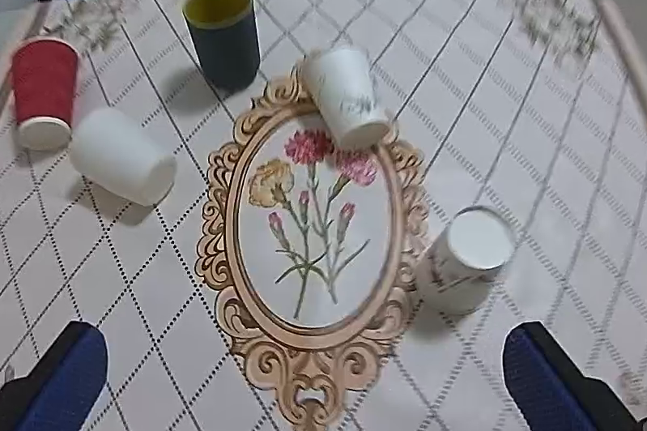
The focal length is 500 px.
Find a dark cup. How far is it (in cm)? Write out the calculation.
Position in the image: (223, 35)
Opposite edges: (193, 47), (257, 27)
Size in pixels = sqrt((257 - 193)^2 + (47 - 27)^2) = 67 px
Real size ≈ 7.1 cm
Distance from the camera = focal length * real size / size in pixels = 500 * 7.1 / 67 = 53.0 cm
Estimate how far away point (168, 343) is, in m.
0.427
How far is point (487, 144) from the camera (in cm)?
51.2
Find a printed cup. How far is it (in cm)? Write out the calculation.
Position in the image: (346, 108)
Opposite edges: (326, 48), (363, 149)
Size in pixels = sqrt((363 - 326)^2 + (149 - 48)^2) = 108 px
Real size ≈ 11.0 cm
Distance from the camera = focal length * real size / size in pixels = 500 * 11.0 / 108 = 50.9 cm
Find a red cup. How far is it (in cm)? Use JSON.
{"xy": [43, 93], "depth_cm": 50.9}
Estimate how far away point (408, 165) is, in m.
0.503
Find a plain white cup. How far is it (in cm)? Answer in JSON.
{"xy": [123, 156], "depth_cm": 45.6}
